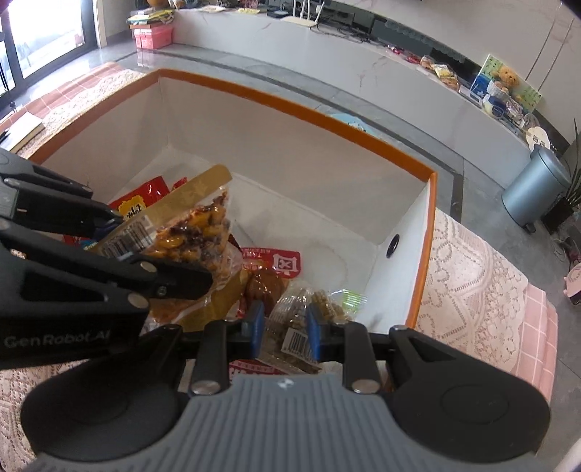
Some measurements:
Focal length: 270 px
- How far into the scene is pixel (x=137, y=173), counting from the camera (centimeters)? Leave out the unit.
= 26.9
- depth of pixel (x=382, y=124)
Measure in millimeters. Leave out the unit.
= 1171
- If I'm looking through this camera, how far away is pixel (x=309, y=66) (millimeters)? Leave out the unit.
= 1268
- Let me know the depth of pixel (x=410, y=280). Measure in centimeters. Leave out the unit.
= 14.1
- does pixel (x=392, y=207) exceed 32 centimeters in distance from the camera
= No.
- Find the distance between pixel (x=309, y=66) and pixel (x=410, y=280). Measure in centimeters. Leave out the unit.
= 151.3
